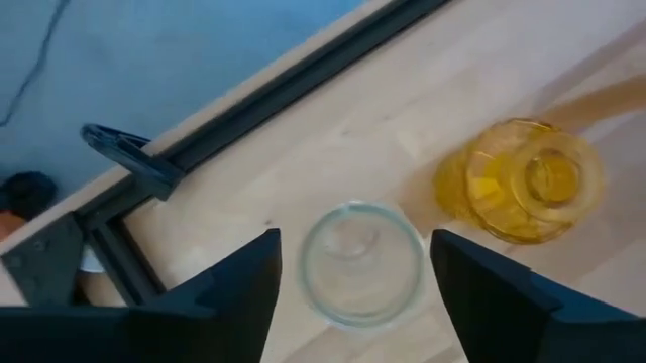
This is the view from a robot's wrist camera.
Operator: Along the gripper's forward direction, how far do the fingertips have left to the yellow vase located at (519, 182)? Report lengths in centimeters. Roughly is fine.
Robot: Roughly 6 centimeters.
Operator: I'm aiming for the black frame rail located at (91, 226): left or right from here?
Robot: For the black frame rail located at (91, 226), it's left.
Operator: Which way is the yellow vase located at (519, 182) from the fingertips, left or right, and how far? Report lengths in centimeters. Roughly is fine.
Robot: Approximately 9 centimeters right.
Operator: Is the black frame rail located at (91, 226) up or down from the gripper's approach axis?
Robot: In gripper coordinates, pointing straight at the black frame rail located at (91, 226) requires the gripper to move down.
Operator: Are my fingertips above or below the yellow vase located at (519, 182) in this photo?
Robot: The fingertips appear below the yellow vase located at (519, 182) in the photo.
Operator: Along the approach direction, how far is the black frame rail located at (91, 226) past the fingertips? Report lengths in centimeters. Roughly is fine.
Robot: 12 centimeters more.
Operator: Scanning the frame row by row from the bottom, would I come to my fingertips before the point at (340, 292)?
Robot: No.
